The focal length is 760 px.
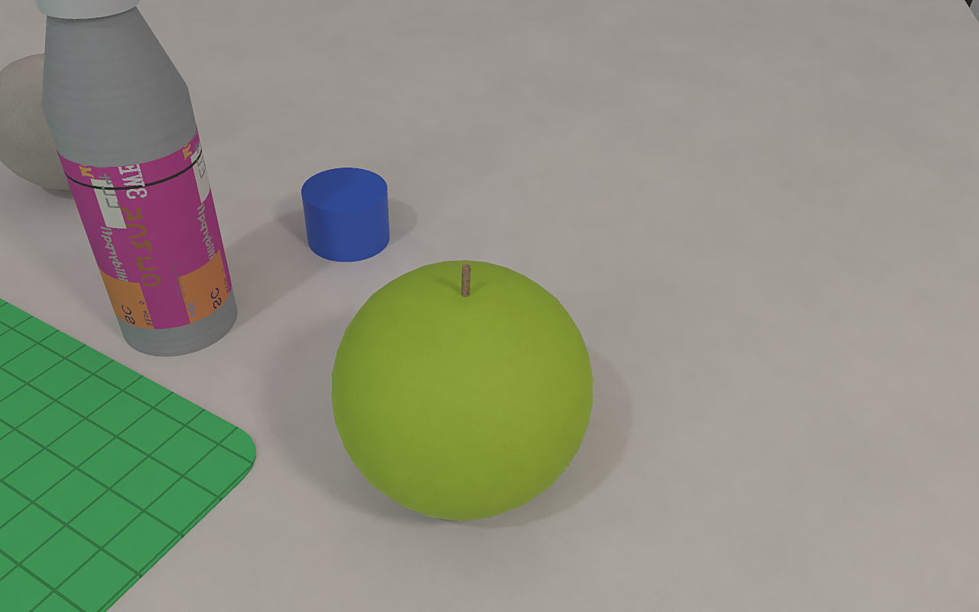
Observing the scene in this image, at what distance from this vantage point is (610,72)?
549 mm

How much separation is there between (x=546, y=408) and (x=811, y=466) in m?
0.123

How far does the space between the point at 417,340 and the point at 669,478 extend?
0.114 m

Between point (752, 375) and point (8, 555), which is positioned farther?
point (752, 375)

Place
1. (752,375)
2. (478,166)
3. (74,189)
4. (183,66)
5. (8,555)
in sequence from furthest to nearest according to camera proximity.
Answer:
(183,66), (478,166), (752,375), (74,189), (8,555)

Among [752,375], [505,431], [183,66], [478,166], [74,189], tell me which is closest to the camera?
[505,431]

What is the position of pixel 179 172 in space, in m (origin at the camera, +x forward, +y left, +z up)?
(0.266, 0.108, 0.047)

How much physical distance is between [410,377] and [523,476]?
44 mm

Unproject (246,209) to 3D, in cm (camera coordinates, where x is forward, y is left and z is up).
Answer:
(39.2, 12.5, 5.0)

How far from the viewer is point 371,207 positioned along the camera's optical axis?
0.349 metres

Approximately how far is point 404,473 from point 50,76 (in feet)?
0.553

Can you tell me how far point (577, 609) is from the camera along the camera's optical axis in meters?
0.231

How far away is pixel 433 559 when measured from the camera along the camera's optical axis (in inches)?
9.53

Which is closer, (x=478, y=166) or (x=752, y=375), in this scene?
(x=752, y=375)

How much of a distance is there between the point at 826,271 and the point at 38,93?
383mm

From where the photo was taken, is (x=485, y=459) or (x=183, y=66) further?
(x=183, y=66)

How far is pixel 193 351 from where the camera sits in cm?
31.0

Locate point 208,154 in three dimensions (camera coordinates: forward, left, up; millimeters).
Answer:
(434, 160, 87)

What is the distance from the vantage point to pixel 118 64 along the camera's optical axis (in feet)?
0.785

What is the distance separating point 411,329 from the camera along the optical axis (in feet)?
0.706

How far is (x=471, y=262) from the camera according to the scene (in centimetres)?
24.5

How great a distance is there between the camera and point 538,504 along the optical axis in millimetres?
260

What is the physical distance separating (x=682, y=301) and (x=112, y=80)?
0.244 m
